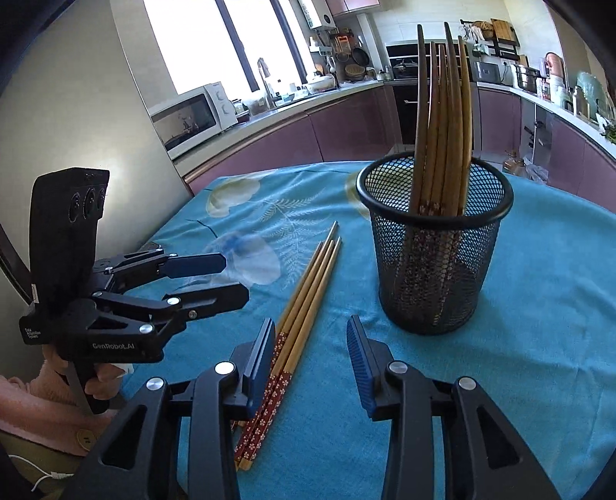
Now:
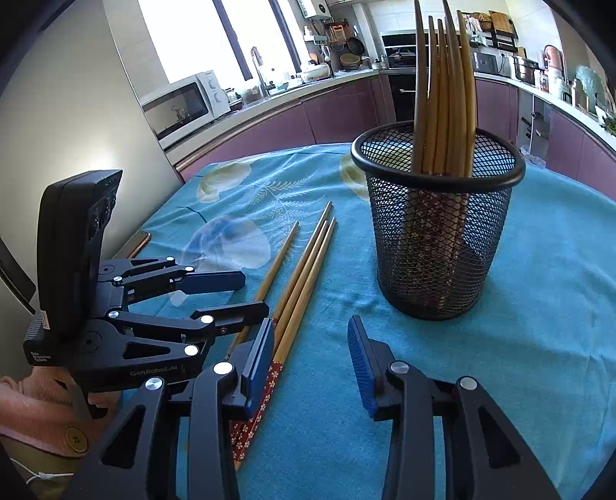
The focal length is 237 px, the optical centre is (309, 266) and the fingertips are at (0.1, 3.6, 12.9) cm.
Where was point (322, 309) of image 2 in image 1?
[328, 324]
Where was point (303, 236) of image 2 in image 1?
[310, 255]
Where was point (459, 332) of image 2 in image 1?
[452, 346]
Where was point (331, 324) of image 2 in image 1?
[336, 338]
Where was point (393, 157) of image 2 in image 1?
[395, 185]
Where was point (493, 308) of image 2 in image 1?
[485, 323]
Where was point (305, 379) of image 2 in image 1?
[312, 387]
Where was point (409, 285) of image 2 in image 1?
[407, 302]
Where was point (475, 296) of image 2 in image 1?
[468, 313]
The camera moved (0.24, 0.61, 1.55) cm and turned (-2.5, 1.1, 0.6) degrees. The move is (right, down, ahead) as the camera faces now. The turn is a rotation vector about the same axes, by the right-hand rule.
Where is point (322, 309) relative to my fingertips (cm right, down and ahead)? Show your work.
Same point in image 1: (328, 324)
Lens distortion: small
With the camera's turn undone = (328, 324) rotated by (2.5, -1.1, -0.6) degrees = (324, 313)
Shift in y = 313 - 309 = 4 px, too small to triangulate
Depth by eye: about 16.1 cm
Right of the camera = (x - centre x) * depth / focal length = (322 - 309) * 16.1 / 237 = 0.9 cm
Down from the camera = (y - centre y) * depth / focal length = (309 - 266) * 16.1 / 237 = 2.9 cm
From the fingertips = (right, down, depth) - fingertips = (0.9, 2.9, 16.1) - (0.1, 3.6, 12.9) = (0.8, -0.7, 3.2) cm
Between the fingers? no
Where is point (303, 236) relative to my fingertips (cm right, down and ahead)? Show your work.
Same point in image 1: (310, 255)
Lens distortion: small
With the camera's turn undone = (310, 255) rotated by (2.5, -1.1, -0.6) degrees = (305, 245)
Shift in y = 245 - 236 = 9 px, too small to triangulate
Depth by eye: about 22.1 cm
Right of the camera = (x - centre x) * depth / focal length = (303 - 309) * 22.1 / 237 = -0.6 cm
Down from the camera = (y - centre y) * depth / focal length = (236 - 266) * 22.1 / 237 = -2.8 cm
From the fingertips = (right, down, depth) - fingertips = (-0.6, -2.8, 22.1) - (0.1, 3.6, 12.9) = (-0.7, -6.4, 9.2) cm
Between the fingers? no
